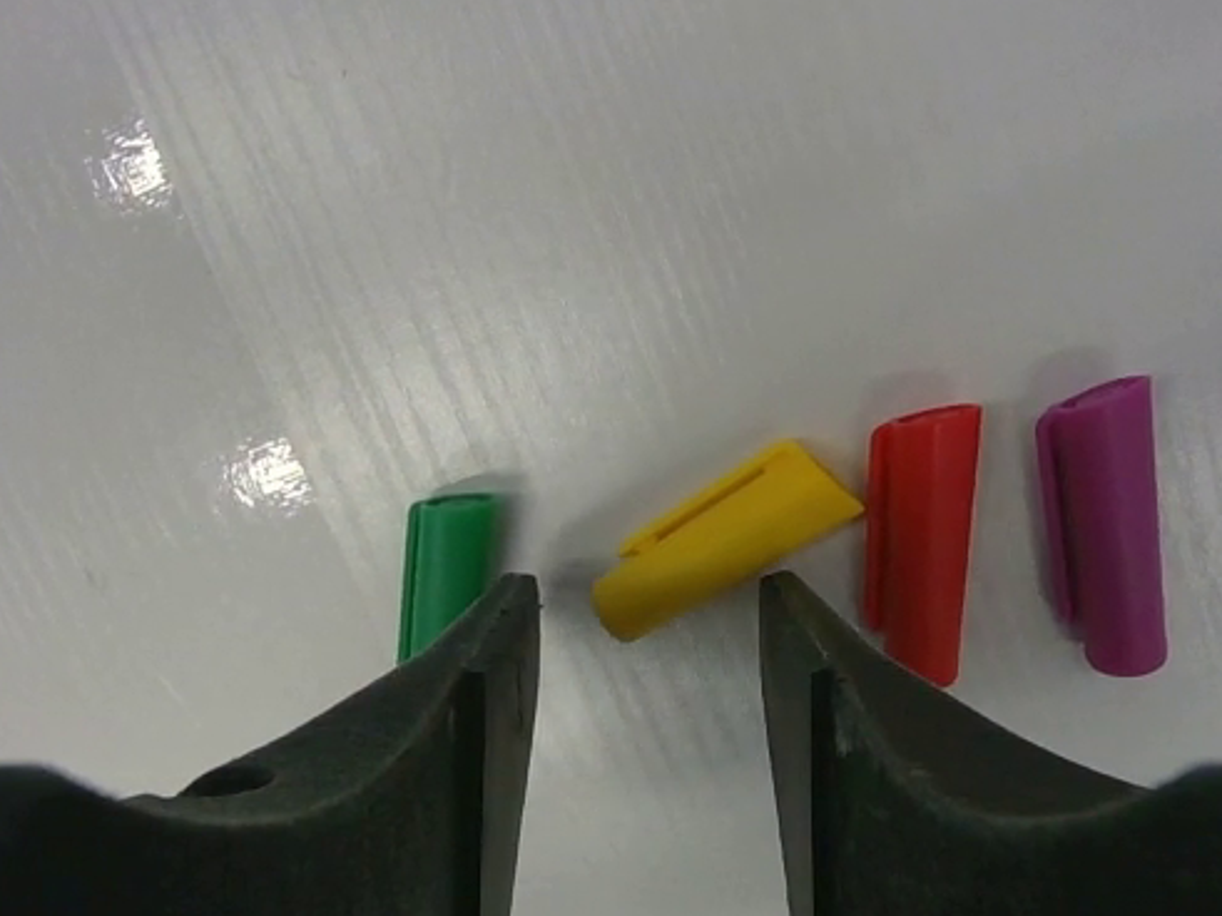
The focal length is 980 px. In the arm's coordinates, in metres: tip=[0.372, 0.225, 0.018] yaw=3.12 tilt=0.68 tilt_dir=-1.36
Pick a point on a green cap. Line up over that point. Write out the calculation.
Green cap: at (454, 528)
Going straight down, the gripper lands at: (648, 594)
Gap right in the image ≈ -0.028 m
Gap up in the image ≈ 0.011 m
Image right, in the arm's axes = (cos(yaw), sin(yaw)) = (cos(3.12), sin(3.12)) = (-1.000, 0.022)
Image up, in the arm's axes = (-sin(yaw), cos(yaw)) = (-0.022, -1.000)
Move = gap right × image right + gap up × image up = -0.028 × (-1.000, 0.022) + 0.011 × (-0.022, -1.000) = (0.028, -0.012) m
Target = tip + move = (0.372, 0.225) + (0.028, -0.012) = (0.400, 0.213) m
Length of the move = √(0.028² + (-0.012)²) = 0.030 m
Lined up to begin with (within 0.02 m)? 0.030 ≥ 0.02, so no
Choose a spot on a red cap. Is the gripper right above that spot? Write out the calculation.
Red cap: at (924, 454)
Going straight down, the gripper lands at: (648, 594)
Gap right in the image ≈ 0.039 m
Gap up in the image ≈ 0.024 m
Image right, in the arm's axes = (cos(yaw), sin(yaw)) = (cos(3.12), sin(3.12)) = (-1.000, 0.022)
Image up, in the arm's axes = (-sin(yaw), cos(yaw)) = (-0.022, -1.000)
Move = gap right × image right + gap up × image up = 0.039 × (-1.000, 0.022) + 0.024 × (-0.022, -1.000) = (-0.040, -0.023) m
Target = tip + move = (0.372, 0.225) + (-0.040, -0.023) = (0.332, 0.202) m
Length of the move = √((-0.040)² + (-0.023)²) = 0.046 m
Lined up (within 0.02 m)? 0.046 ≥ 0.02, so no
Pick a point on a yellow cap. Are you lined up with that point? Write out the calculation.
Yellow cap: at (780, 501)
Going straight down, the gripper lands at: (648, 594)
Gap right in the image ≈ 0.020 m
Gap up in the image ≈ 0.015 m
Image right, in the arm's axes = (cos(yaw), sin(yaw)) = (cos(3.12), sin(3.12)) = (-1.000, 0.022)
Image up, in the arm's axes = (-sin(yaw), cos(yaw)) = (-0.022, -1.000)
Move = gap right × image right + gap up × image up = 0.020 × (-1.000, 0.022) + 0.015 × (-0.022, -1.000) = (-0.020, -0.015) m
Target = tip + move = (0.372, 0.225) + (-0.020, -0.015) = (0.352, 0.210) m
Length of the move = √((-0.020)² + (-0.015)²) = 0.025 m
Lined up (within 0.02 m)? 0.025 ≥ 0.02, so no
